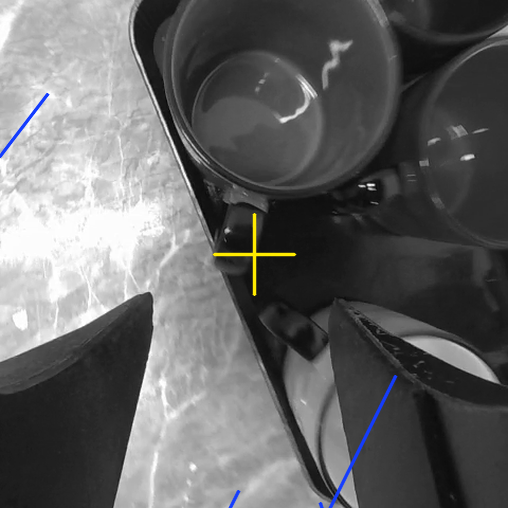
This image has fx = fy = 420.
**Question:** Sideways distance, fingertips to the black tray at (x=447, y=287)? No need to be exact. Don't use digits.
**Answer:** right: thirteen centimetres

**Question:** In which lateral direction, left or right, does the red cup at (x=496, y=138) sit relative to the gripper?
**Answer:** right

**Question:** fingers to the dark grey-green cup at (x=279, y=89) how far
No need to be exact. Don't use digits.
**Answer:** fourteen centimetres

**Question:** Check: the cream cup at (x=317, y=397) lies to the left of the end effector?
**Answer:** no

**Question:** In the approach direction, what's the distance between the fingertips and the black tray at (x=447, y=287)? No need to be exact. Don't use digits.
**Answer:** eight centimetres

